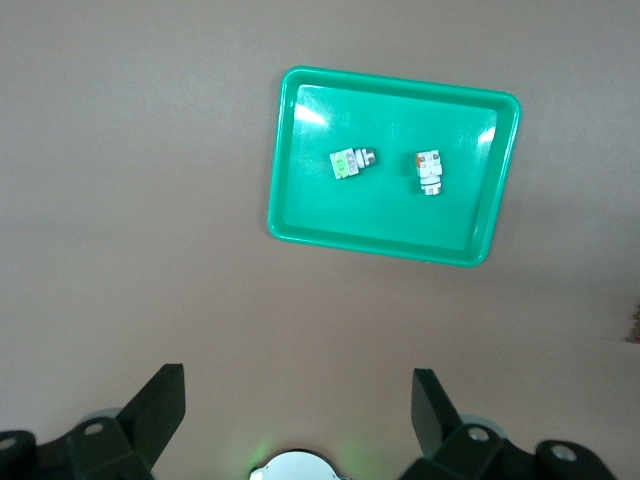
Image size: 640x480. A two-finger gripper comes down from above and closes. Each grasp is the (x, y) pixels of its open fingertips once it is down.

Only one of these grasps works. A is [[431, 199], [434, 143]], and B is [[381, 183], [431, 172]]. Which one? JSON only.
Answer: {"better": "A", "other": "finger_hits_object"}

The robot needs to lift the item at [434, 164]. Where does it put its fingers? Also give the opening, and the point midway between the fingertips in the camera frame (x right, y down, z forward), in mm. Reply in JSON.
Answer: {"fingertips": [[409, 175], [444, 169]], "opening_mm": 51, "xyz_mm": [153, -107, 574]}

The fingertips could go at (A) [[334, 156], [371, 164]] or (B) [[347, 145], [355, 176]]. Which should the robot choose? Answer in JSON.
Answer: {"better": "B", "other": "too_narrow"}

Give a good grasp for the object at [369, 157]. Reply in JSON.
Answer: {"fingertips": [[348, 141], [357, 178]]}

